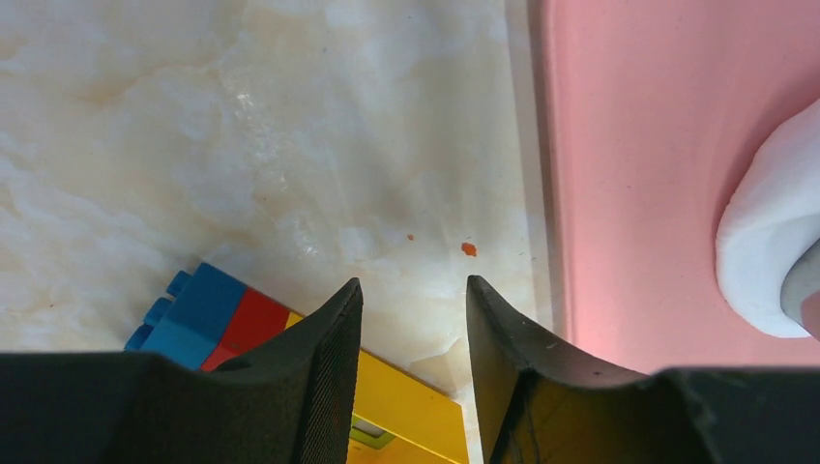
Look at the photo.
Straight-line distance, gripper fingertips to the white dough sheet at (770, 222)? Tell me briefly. Looks like 0.128 m.
